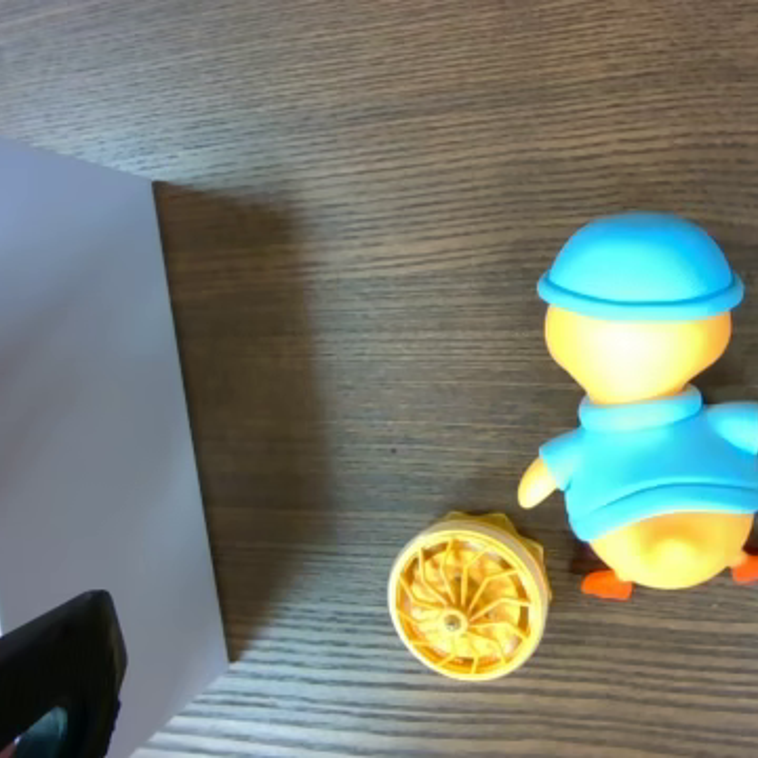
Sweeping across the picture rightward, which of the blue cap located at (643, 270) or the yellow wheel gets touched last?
the blue cap
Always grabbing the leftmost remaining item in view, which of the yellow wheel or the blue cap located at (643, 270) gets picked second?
the blue cap
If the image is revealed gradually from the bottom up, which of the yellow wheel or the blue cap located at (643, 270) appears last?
the blue cap
